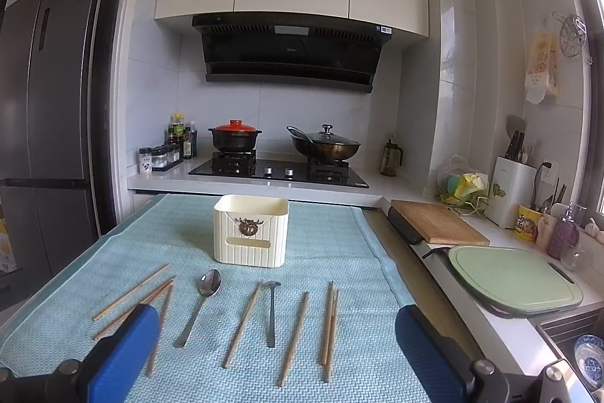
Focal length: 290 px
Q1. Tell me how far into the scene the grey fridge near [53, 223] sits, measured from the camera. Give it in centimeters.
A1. Estimated at 112.4 centimeters.

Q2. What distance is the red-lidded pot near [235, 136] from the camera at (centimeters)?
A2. 124.3 centimeters.

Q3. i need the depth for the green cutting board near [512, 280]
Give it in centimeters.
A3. About 46.7 centimeters.

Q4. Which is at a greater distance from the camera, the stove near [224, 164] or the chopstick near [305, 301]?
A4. It would be the stove.

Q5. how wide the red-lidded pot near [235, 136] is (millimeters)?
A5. I'd say 206 millimeters.

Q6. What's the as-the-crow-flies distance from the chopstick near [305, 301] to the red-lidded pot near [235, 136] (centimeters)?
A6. That's roughly 92.1 centimeters.

